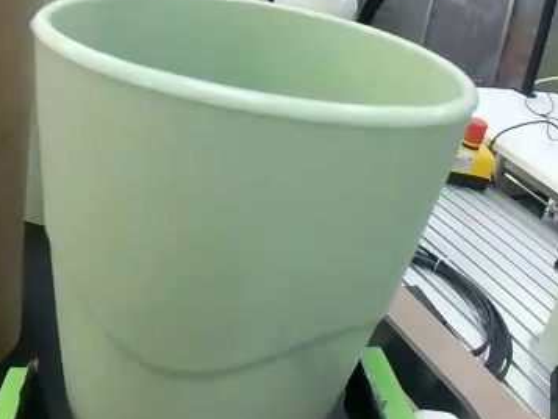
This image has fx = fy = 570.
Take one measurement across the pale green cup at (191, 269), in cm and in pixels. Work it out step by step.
Real size ~ 6.4 cm
Edges: (53, 277), (409, 257)
Apparent size = sqrt((409 - 53)**2 + (277 - 257)**2) = 357 px
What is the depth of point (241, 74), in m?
0.143
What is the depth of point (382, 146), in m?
0.073
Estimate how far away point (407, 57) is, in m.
0.119
